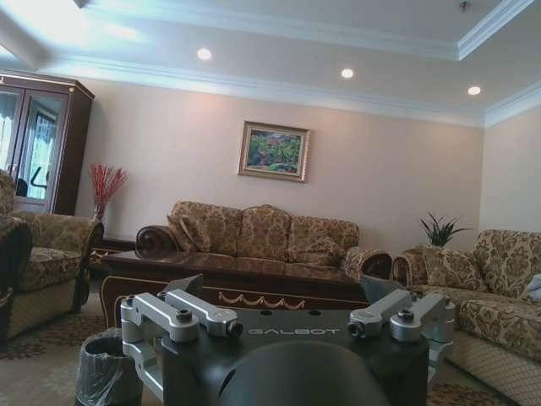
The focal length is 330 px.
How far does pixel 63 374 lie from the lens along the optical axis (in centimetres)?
143.5

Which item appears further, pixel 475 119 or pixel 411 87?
pixel 475 119

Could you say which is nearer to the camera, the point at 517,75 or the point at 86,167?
the point at 517,75

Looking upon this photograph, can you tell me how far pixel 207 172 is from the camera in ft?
12.549

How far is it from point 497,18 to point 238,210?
278.6 centimetres

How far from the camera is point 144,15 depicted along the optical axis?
2.923 metres

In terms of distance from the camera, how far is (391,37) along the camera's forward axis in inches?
118.27

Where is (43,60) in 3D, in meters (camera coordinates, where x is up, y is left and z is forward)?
(1.680, 2.589, 3.804)

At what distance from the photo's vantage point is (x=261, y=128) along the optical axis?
388.5 cm

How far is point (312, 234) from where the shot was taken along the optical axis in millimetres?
3434

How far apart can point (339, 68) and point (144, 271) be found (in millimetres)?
2865

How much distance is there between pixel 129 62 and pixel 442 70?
339.8cm

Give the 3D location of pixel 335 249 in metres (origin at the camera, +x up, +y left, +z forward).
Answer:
(-0.442, -0.689, 3.341)

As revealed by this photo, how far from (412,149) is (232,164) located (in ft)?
7.072

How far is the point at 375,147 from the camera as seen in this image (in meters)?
3.952

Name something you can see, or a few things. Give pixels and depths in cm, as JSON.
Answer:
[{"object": "bin", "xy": [106, 370], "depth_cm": 104.7}, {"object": "table", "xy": [254, 287], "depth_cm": 172.2}]

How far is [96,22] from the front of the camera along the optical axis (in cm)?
311.3

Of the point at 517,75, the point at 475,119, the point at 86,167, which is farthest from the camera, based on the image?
the point at 475,119
